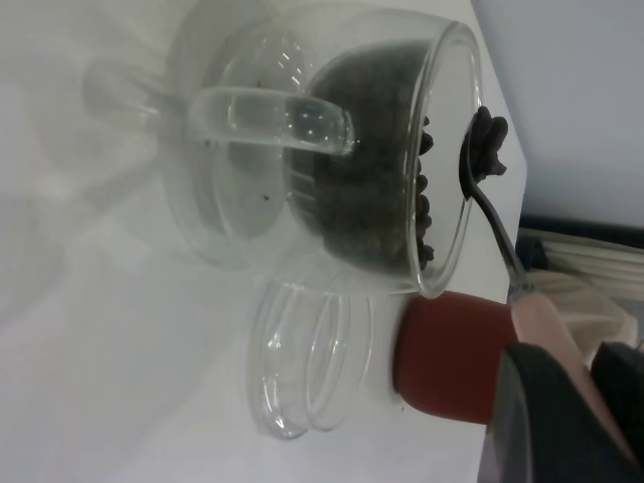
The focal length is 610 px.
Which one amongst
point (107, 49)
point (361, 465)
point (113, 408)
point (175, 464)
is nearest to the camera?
point (107, 49)

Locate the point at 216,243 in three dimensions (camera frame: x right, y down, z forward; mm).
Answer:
(-42, -2, 229)

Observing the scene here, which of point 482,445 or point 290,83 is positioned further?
point 482,445

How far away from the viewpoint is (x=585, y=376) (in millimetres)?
122

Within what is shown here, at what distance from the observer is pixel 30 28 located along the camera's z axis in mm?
148

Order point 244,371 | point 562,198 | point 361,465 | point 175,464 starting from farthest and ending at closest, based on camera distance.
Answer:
point 562,198 → point 361,465 → point 244,371 → point 175,464

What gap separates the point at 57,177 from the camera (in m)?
0.161

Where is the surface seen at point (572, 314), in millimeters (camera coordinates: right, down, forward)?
(442, 120, 1128)

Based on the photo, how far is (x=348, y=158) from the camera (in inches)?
7.44

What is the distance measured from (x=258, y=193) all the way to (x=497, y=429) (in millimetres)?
145

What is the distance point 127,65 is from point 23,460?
0.366 ft

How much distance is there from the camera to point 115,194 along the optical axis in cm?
18.0

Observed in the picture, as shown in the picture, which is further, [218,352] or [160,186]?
[218,352]

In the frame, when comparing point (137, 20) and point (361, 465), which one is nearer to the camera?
point (137, 20)

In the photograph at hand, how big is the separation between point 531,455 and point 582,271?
137.0 cm

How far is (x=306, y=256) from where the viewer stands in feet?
0.968

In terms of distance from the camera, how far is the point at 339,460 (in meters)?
0.380

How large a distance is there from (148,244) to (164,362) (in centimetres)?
4.4

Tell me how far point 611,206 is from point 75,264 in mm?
1082

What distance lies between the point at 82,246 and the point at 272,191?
0.319 ft

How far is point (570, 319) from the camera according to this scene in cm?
111.7

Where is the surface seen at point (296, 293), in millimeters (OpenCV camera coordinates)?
(-15, 21, 291)

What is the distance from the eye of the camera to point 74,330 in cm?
17.4
